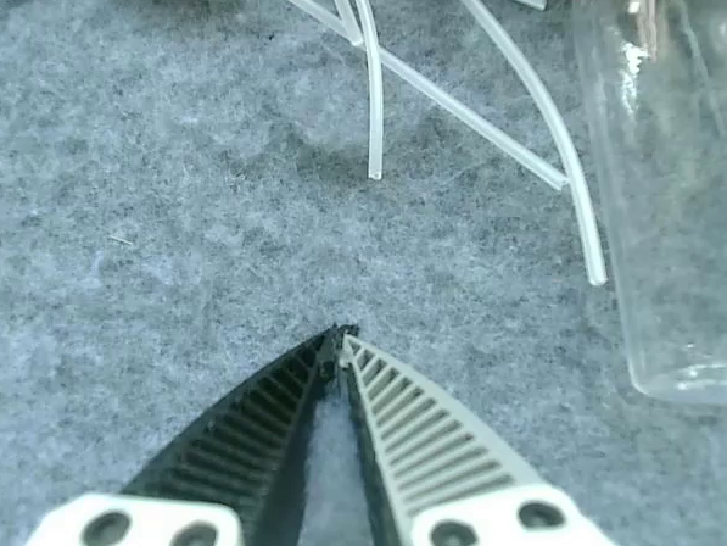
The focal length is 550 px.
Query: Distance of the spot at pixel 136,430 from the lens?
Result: 0.137m.
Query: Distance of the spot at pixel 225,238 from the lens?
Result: 0.136m.
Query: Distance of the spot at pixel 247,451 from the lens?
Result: 0.093m.
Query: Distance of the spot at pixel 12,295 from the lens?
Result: 0.142m.
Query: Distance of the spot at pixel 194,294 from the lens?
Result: 0.137m.
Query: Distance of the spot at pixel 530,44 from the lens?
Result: 0.128m.
